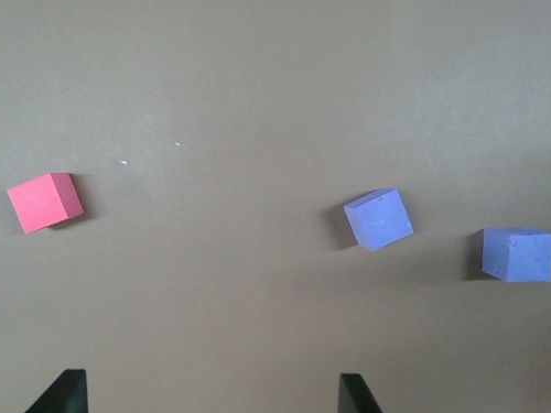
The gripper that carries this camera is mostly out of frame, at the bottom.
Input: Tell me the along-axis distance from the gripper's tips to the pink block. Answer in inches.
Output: Approx. 14.7 inches.
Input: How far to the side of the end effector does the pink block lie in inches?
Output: Left 9.1 inches.
